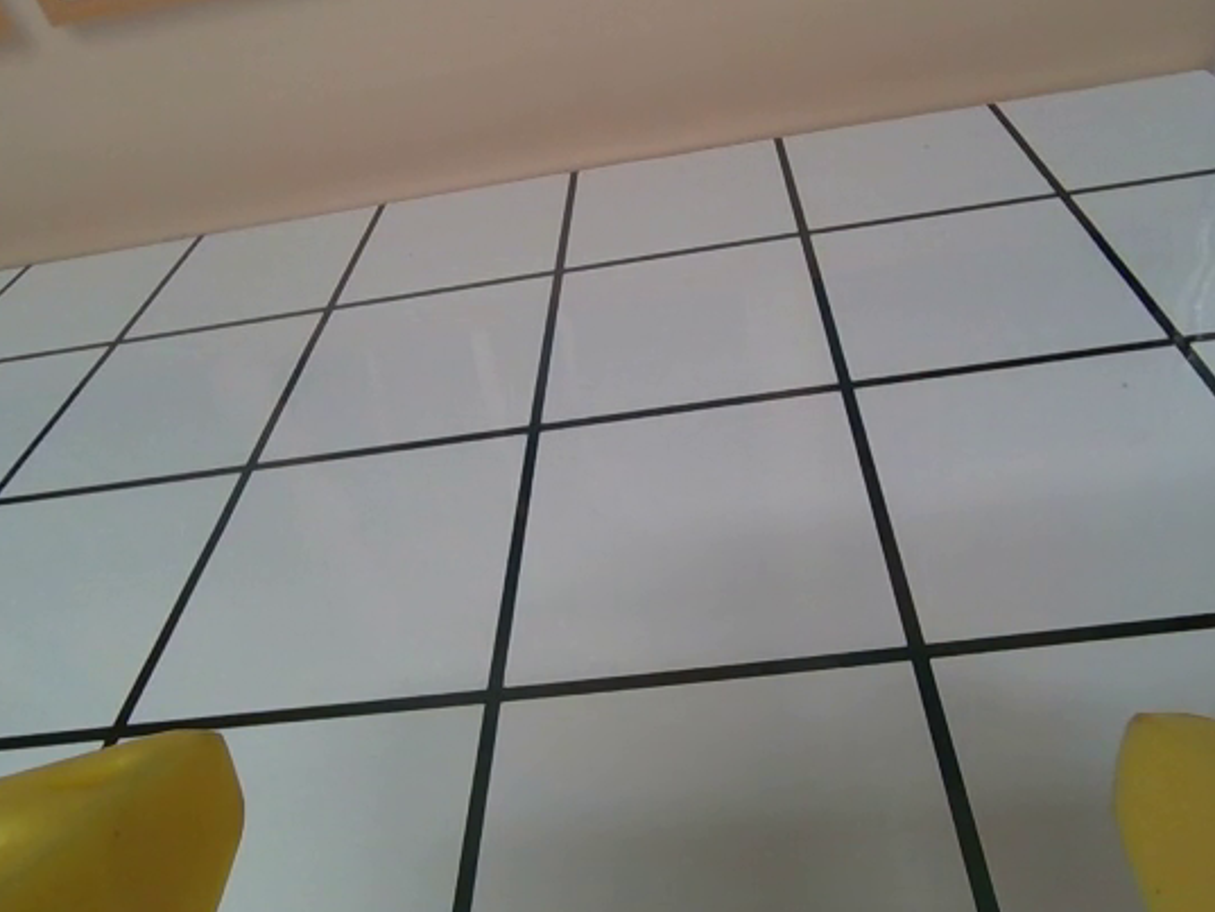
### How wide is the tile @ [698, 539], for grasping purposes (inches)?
3.7 inches

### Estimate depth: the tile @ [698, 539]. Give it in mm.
242 millimeters

